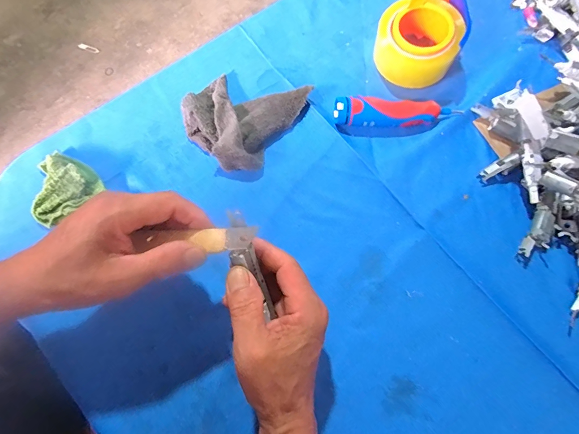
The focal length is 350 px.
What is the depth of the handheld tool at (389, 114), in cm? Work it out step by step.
Opposite edges: (334, 106), (462, 112)
True size across the view ≈ 15.8 cm
Apparent size = √((462 - 334)² + (112 - 106)²) = 128 px
Depth = focal length · true size / apparent size = 350 · 15.8 / 128 = 43.2 cm
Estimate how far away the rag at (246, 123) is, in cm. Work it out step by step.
Opposite edges: (181, 108), (309, 108)
True size across the view ≈ 15.3 cm
Apparent size = 309 - 181 = 128 px
Depth = focal length · true size / apparent size = 350 · 15.3 / 128 = 41.8 cm
